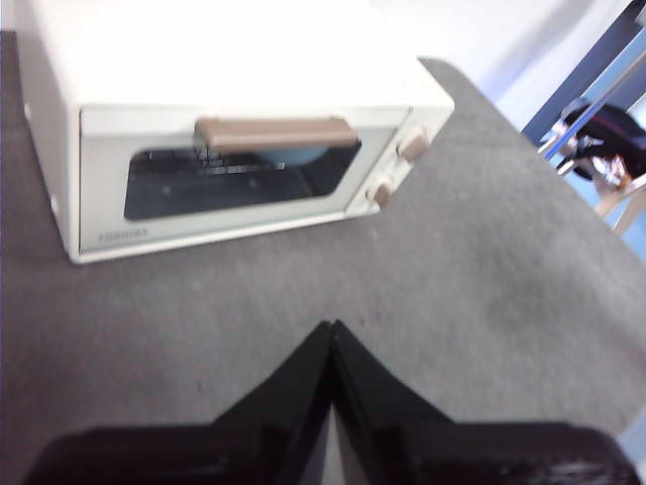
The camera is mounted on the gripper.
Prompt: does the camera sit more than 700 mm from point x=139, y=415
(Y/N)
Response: N.

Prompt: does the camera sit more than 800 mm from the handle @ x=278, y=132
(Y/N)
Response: N.

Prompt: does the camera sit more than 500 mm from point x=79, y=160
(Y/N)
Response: N.

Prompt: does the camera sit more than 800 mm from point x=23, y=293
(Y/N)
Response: N.

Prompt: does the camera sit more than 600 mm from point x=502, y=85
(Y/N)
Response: Y.

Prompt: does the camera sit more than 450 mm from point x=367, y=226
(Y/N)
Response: Y.

